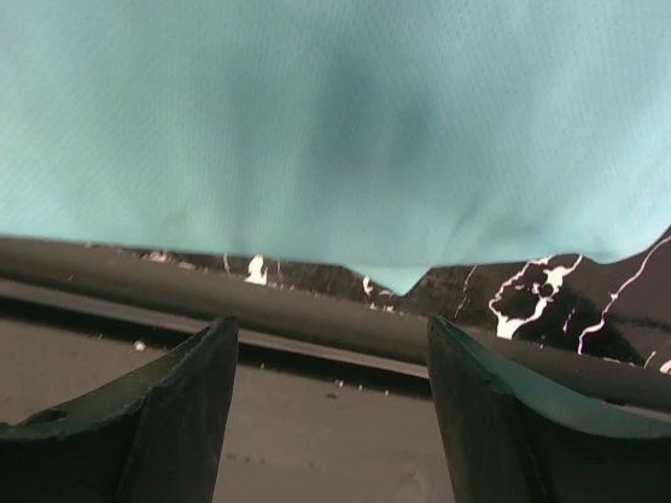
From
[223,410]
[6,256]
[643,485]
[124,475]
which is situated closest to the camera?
[643,485]

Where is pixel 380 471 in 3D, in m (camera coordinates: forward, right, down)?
(0.241, 0.024, 0.114)

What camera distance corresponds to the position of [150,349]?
0.192 m

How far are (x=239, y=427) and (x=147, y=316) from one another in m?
0.072

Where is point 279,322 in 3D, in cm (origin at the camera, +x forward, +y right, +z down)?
(18.9, -2.3, 2.9)

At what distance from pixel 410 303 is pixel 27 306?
148mm

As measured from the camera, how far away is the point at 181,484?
0.095 metres

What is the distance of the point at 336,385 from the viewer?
0.209 metres

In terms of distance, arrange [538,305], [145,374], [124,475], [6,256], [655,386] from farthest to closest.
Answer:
[655,386]
[538,305]
[6,256]
[145,374]
[124,475]

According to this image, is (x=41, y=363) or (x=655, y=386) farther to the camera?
(x=655, y=386)

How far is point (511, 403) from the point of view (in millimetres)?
81

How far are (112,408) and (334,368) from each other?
133 mm

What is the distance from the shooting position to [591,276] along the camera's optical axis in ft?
0.598

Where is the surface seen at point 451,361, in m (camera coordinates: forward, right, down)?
(0.118, 0.029, 0.028)

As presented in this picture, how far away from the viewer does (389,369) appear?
20.6cm

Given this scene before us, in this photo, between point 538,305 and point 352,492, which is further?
point 352,492

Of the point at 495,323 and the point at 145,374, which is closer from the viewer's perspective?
the point at 145,374

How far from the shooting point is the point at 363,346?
0.198 metres

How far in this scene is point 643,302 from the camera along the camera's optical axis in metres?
0.190

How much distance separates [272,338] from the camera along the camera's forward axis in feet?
0.634

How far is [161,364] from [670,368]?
0.224 meters

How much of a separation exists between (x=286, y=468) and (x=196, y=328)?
0.098 metres

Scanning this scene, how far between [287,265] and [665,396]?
19.5 cm
